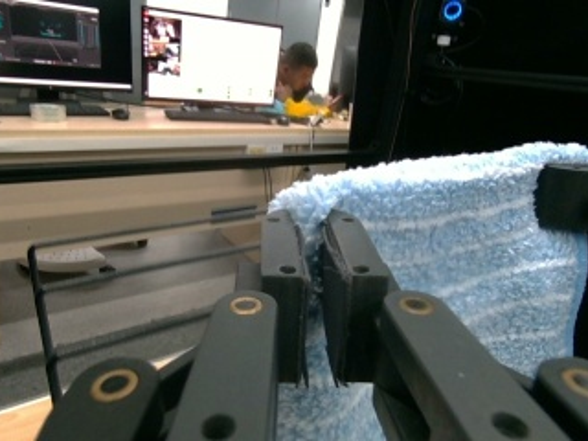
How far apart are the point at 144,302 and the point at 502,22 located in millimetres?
1631

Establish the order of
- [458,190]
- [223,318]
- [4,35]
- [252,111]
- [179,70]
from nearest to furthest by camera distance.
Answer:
[223,318] < [458,190] < [4,35] < [179,70] < [252,111]

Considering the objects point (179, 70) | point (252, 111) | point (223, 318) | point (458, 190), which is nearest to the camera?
point (223, 318)

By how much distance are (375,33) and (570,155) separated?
4.343 feet

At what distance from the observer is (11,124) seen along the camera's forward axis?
1094mm

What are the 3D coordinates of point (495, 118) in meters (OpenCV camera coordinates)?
(0.662, -0.338, 1.359)

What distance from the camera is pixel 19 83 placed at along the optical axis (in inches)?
52.22

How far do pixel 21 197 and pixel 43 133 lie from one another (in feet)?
0.712

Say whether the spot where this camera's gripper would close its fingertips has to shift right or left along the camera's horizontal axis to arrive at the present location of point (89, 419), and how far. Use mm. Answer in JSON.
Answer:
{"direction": "left", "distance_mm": 28}

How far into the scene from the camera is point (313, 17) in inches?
185.58

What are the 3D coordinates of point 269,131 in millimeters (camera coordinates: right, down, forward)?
(-100, -351, 1563)

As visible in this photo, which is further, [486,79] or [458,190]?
[486,79]

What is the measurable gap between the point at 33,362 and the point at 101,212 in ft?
1.723

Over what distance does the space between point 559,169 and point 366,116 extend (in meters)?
1.367

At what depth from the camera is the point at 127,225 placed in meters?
1.377

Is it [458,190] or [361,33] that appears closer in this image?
[458,190]

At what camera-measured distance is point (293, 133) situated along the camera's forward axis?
1.623m

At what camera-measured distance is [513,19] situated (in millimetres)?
1300

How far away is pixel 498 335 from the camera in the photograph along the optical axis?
16.5cm

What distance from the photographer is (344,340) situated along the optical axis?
7.9 cm

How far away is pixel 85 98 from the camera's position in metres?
1.523

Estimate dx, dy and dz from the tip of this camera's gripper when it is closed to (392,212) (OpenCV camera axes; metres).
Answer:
(0.026, -0.009, 0.006)

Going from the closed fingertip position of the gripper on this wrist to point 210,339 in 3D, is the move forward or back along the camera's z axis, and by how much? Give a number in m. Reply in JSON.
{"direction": "back", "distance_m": 0.053}

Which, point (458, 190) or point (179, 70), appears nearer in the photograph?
point (458, 190)

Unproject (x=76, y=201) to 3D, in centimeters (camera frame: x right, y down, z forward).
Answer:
(-71.1, -6.3, 124.4)

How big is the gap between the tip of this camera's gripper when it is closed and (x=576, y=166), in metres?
0.115

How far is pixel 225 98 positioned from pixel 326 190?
1.735 meters
